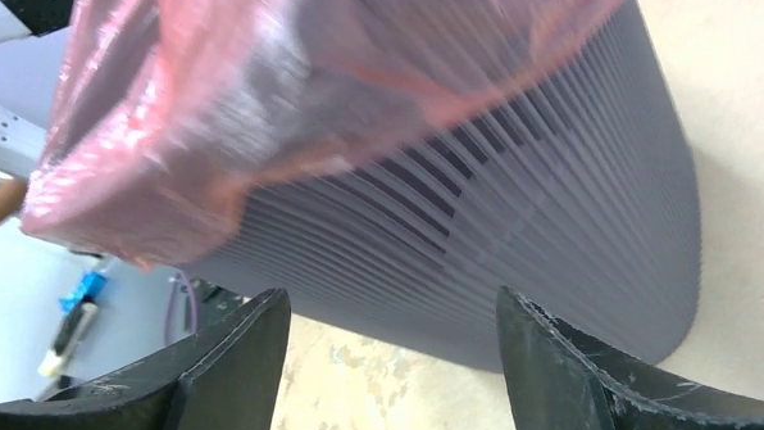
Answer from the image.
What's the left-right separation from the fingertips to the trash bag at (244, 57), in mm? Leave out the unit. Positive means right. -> -29
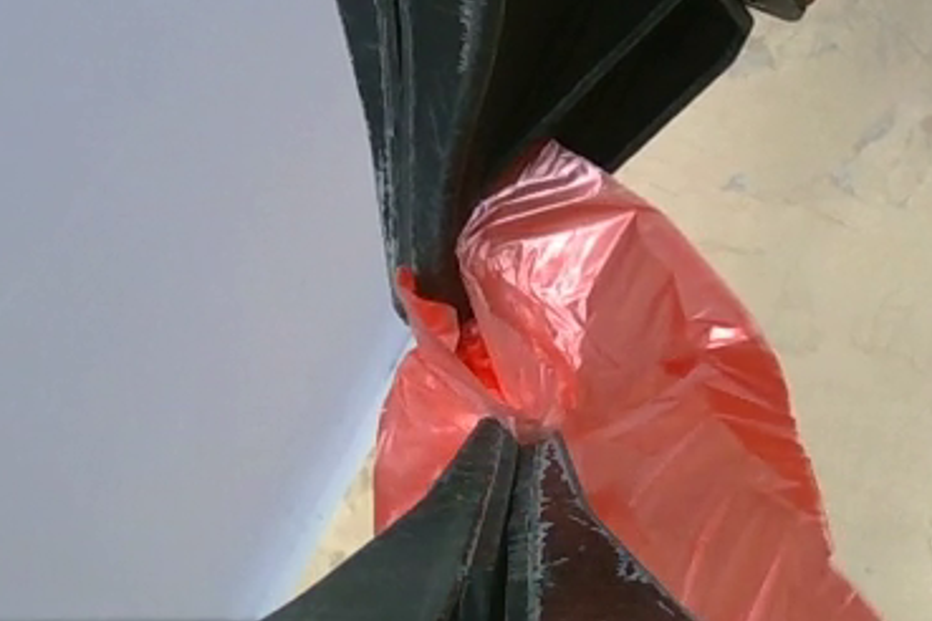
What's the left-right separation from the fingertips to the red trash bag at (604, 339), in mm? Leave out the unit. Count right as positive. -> 13
